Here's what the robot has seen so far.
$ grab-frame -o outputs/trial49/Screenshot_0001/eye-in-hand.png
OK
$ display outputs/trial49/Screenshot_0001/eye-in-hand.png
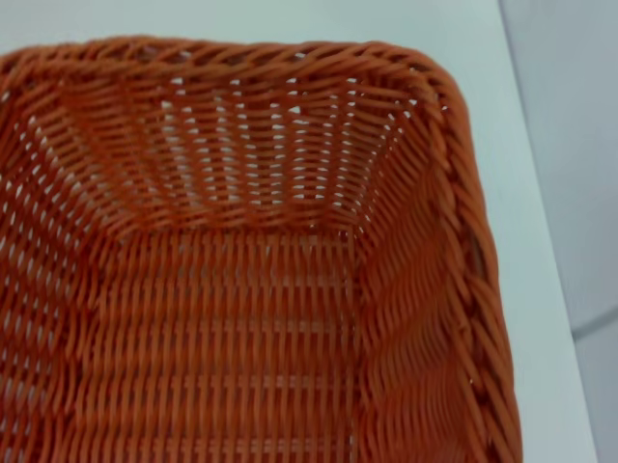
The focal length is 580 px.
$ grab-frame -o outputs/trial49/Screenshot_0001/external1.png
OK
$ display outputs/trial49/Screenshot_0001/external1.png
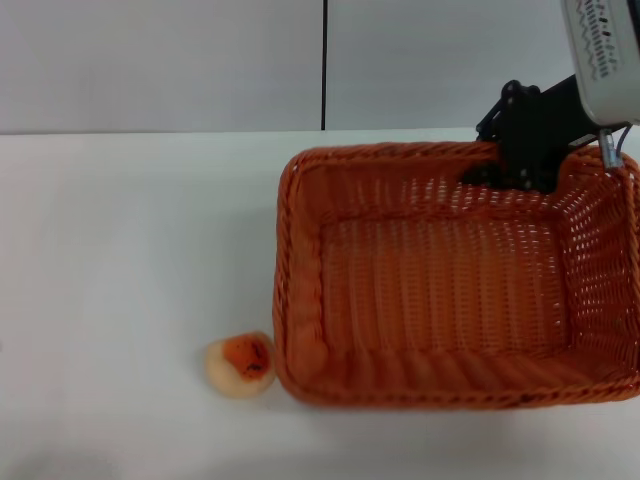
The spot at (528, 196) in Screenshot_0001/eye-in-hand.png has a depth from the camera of 40.9 cm.
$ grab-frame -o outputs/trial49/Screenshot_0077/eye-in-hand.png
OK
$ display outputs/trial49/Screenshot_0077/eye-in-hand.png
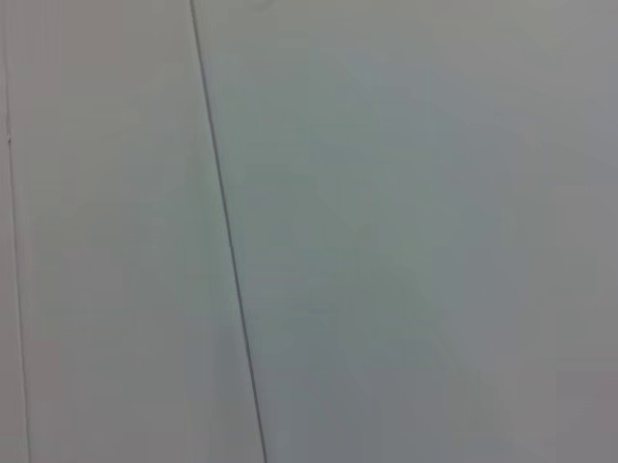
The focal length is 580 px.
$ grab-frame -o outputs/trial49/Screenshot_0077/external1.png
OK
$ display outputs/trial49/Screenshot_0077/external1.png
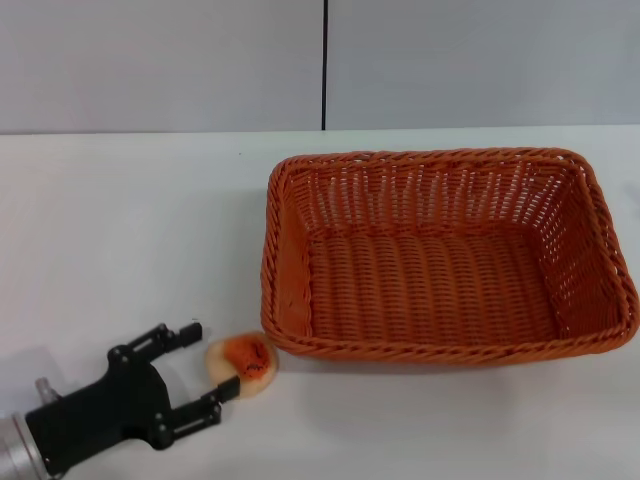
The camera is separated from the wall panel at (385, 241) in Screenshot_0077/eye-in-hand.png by 40.0 cm.
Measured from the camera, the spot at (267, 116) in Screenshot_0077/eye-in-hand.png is 46.4 cm away.
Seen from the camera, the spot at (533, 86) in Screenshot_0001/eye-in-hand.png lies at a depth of 44.6 cm.
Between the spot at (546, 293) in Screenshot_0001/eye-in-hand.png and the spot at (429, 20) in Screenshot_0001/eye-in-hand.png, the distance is 22.8 cm.
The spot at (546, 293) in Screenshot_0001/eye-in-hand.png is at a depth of 37.4 cm.
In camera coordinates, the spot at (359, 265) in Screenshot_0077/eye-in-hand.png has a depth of 40.6 cm.
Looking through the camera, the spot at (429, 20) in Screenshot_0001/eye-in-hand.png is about 45.9 cm away.
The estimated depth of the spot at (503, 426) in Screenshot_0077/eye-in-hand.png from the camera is 35.0 cm.
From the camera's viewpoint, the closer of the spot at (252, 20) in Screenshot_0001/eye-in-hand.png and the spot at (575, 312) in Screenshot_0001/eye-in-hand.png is the spot at (575, 312) in Screenshot_0001/eye-in-hand.png.
